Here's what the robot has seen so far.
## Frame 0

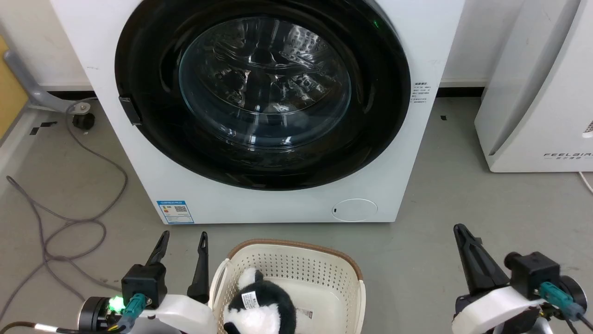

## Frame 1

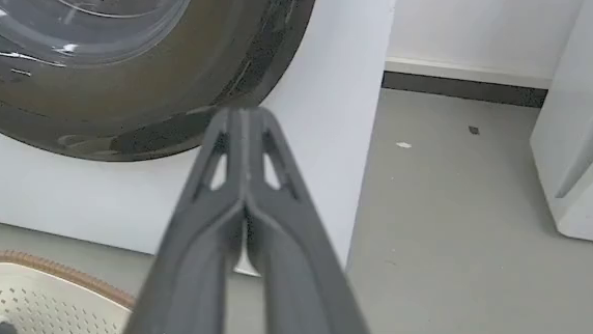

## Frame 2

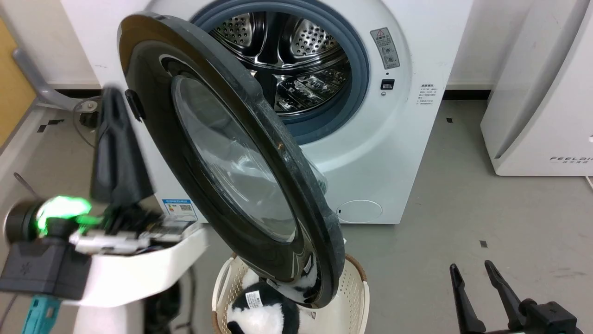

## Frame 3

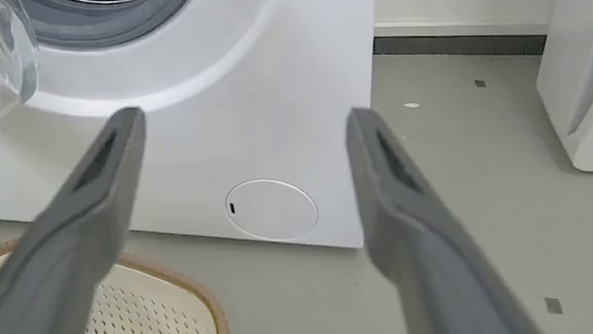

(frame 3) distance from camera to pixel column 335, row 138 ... 54.8 centimetres
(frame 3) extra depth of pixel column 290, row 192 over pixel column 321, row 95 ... 10.0 centimetres
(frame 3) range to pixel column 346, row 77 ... 49.4 centimetres
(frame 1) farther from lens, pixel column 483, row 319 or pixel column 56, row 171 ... pixel column 483, row 319
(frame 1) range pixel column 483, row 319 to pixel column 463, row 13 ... 51.6 centimetres
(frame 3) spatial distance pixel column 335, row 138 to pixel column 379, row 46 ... 54.8 centimetres
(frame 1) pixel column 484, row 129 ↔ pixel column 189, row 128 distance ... 67.5 centimetres
